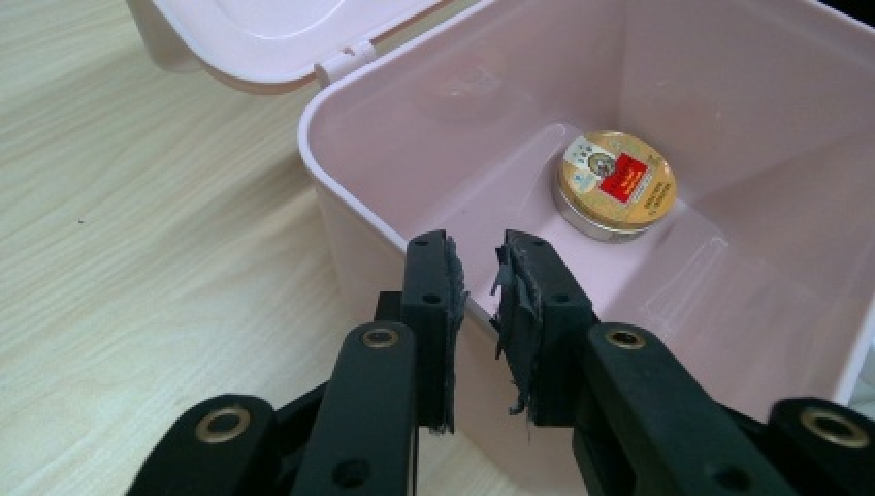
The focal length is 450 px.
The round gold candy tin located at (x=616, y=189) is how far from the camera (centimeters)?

26.2 cm or so.

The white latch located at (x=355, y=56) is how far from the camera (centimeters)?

14.6 cm or so.

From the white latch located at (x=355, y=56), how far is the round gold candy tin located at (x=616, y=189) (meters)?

They're about 0.177 m apart.

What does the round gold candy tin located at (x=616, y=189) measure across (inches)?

I'd put it at 2.6 in.

